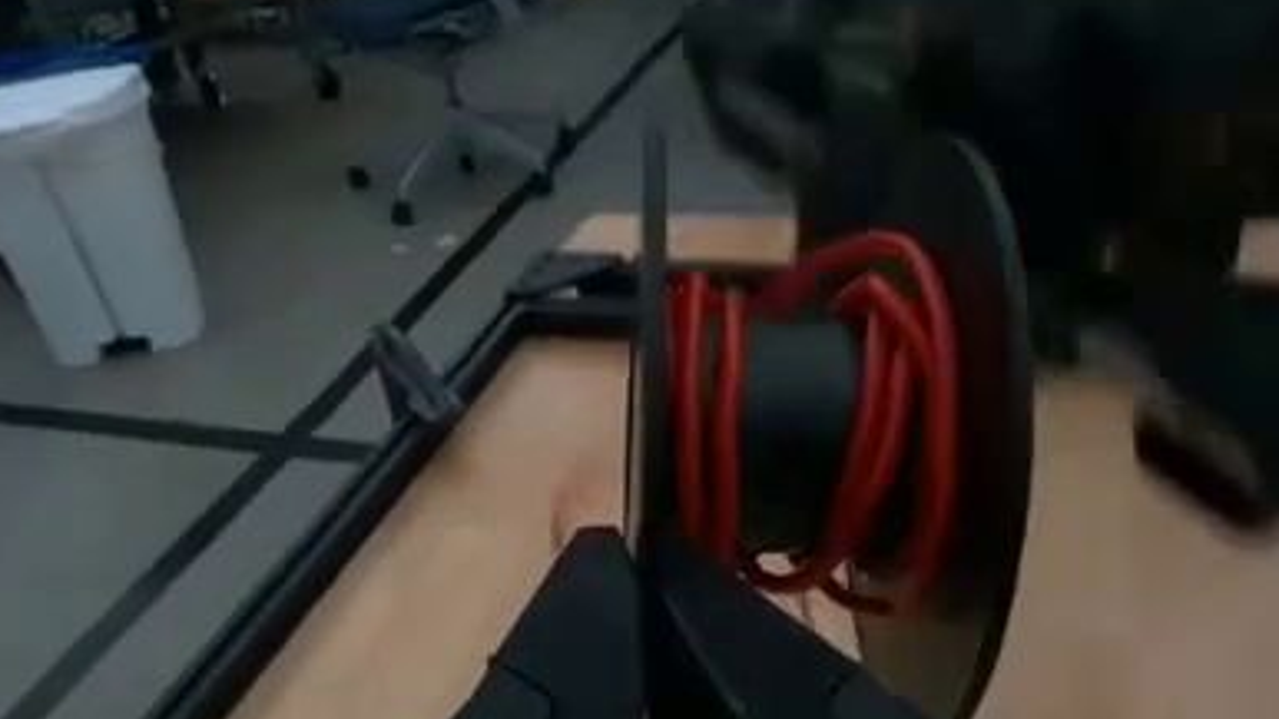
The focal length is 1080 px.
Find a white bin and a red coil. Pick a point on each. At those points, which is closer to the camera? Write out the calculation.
White bin: at (44, 140), depth ≈ 217.9 cm
Red coil: at (906, 323), depth ≈ 12.9 cm
Depths: 12.9 < 217.9
Closer: red coil
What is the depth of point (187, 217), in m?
3.212
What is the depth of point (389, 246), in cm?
280.8
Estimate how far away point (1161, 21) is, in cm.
20.2
